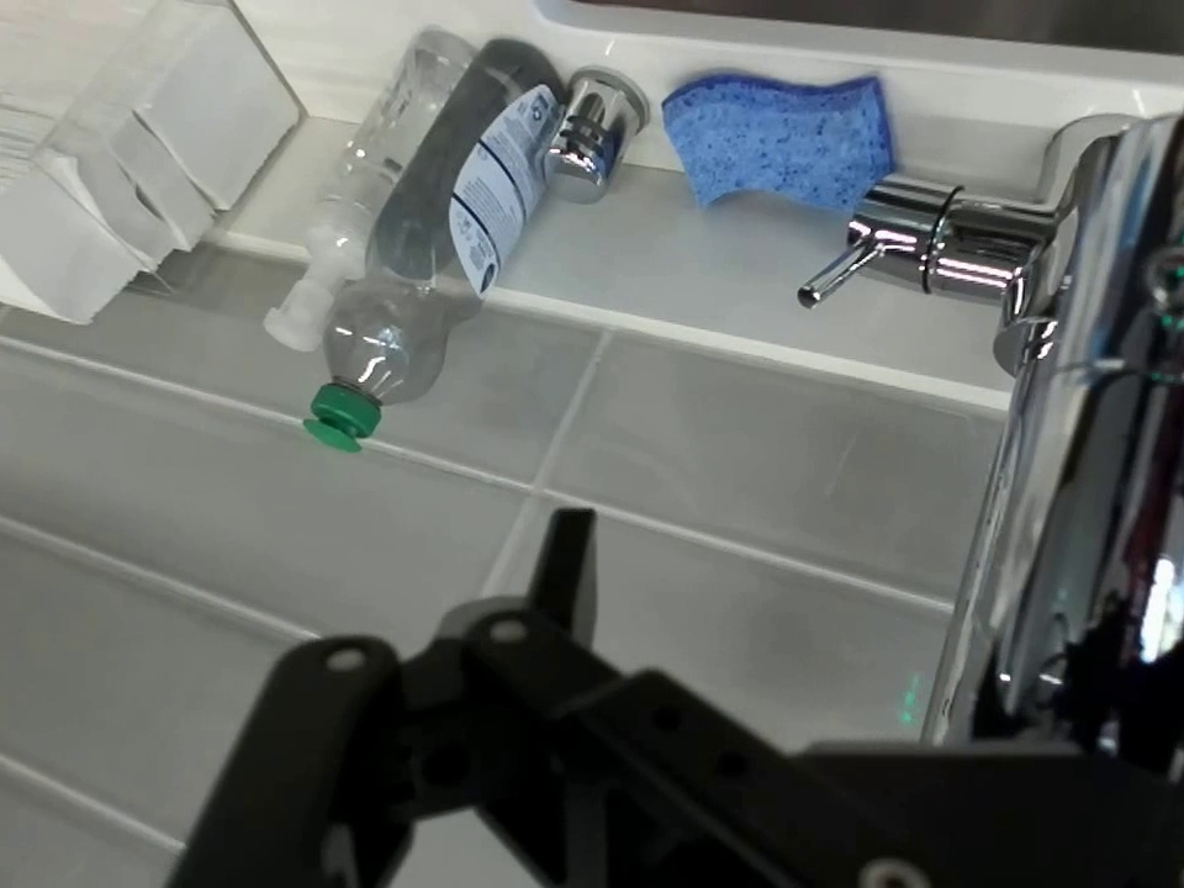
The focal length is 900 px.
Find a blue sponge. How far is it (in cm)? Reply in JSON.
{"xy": [776, 137], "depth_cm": 44.7}
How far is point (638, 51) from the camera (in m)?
0.451
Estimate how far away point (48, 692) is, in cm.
45.4
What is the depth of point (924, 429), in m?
0.434
